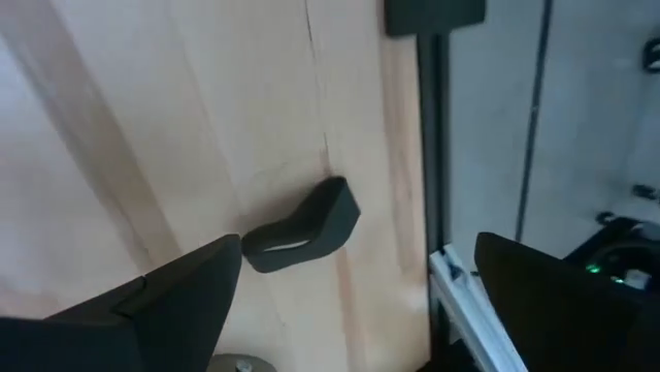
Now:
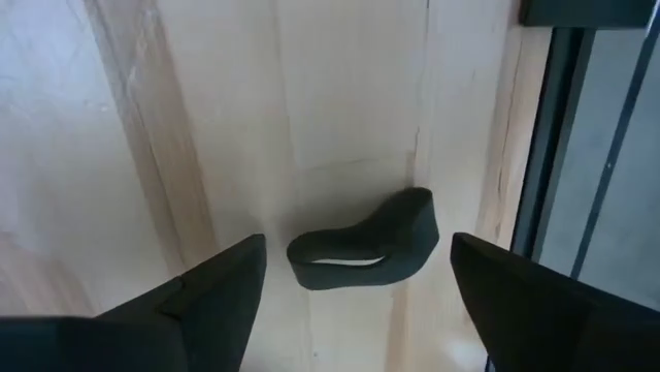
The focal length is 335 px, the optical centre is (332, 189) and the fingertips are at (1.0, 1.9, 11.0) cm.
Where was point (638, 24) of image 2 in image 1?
[479, 20]
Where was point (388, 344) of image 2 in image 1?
[341, 302]
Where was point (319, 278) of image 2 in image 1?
[269, 263]
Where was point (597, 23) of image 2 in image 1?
[449, 24]
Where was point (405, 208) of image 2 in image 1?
[325, 196]
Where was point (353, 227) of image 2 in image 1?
[288, 218]
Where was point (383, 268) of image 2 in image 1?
[318, 244]
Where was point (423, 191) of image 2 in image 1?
[338, 181]
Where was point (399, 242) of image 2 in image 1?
[326, 224]
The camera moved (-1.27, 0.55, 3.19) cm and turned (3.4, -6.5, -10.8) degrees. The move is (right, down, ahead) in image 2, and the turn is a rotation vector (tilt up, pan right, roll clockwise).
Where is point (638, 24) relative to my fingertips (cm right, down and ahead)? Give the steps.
In image 1: (479, 20)
Lens distortion: small
With the camera's turn undone = (479, 20) rotated by (-3.4, 6.5, 10.8) degrees = (551, 69)
Parallax in x = 551 - 638 = -87 px
Pixels from centre = 551 - 332 = 219 px
Depth = (focal length * move right - pixels from centre * move ahead) / parallax = (335 * (-1.27) - 219 * 3.19) / (-87) = (-425.45 - 698.61) / (-87) = -1124.06 / (-87) = 12.9 cm
Right of the camera = (x - centre x) * depth / focal length = (638 - 332) * 12.9 / 335 = 11.8 cm
Down from the camera = (y - centre y) * depth / focal length = (24 - 189) * 12.9 / 335 = -6.4 cm
Offset = (right, down, depth) - fingertips = (11.8, -6.4, 12.9) - (1.0, 1.9, 11.0) = (10.8, -8.3, 1.9) cm
Would the fingertips close on that exact spot? no
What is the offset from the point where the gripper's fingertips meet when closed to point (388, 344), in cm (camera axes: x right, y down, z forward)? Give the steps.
In image 1: (341, 302)
Lens distortion: small
With the camera's turn undone = (341, 302) rotated by (-3.4, 6.5, 10.8) degrees = (356, 329)
Parallax in x = 356 - 388 = -32 px
Pixels from centre = 356 - 332 = 24 px
Depth = (focal length * move right - pixels from centre * move ahead) / parallax = (335 * (-1.27) - 24 * 3.19) / (-32) = (-425.45 - 76.56) / (-32) = -502.01 / (-32) = 15.7 cm
Right of the camera = (x - centre x) * depth / focal length = (388 - 332) * 15.7 / 335 = 2.6 cm
Down from the camera = (y - centre y) * depth / focal length = (344 - 189) * 15.7 / 335 = 7.3 cm
Offset = (right, down, depth) - fingertips = (2.6, 7.3, 15.7) - (1.0, 1.9, 11.0) = (1.6, 5.4, 4.7) cm
Would the fingertips close on that exact spot? no
